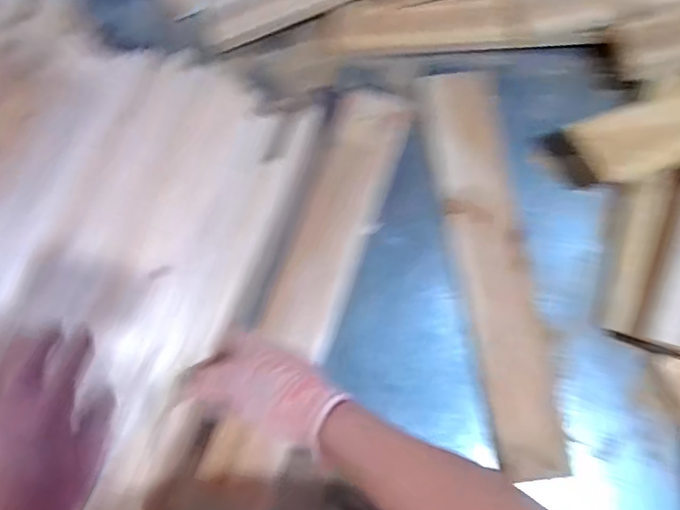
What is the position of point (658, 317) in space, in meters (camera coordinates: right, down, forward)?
(0.350, 0.069, 0.553)

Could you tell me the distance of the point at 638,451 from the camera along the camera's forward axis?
56.7 centimetres

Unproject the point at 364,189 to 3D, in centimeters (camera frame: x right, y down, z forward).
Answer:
(3.1, -8.1, 62.9)

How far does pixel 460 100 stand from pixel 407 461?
0.478 m

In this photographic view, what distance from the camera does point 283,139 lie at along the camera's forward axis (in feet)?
1.869

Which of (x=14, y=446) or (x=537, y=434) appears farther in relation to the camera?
(x=537, y=434)

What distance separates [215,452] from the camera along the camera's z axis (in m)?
0.535

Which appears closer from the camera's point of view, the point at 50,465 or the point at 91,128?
the point at 50,465

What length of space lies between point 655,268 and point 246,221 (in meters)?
0.467

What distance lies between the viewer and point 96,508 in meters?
0.460

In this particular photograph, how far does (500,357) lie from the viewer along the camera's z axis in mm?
575

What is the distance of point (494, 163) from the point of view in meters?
0.624

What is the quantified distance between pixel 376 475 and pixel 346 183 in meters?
0.362

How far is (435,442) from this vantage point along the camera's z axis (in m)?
0.561

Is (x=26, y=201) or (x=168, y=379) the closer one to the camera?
(x=168, y=379)

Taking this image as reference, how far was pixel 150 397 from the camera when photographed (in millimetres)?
492

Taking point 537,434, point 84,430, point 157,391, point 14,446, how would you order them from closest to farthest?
point 14,446 < point 84,430 < point 157,391 < point 537,434

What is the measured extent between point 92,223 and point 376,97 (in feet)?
1.258

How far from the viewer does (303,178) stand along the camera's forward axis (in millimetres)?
586

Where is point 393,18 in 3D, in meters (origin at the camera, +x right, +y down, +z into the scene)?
(0.075, -0.330, 0.702)

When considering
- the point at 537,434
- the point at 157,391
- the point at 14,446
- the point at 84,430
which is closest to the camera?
the point at 14,446

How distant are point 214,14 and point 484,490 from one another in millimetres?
659

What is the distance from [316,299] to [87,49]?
0.395m
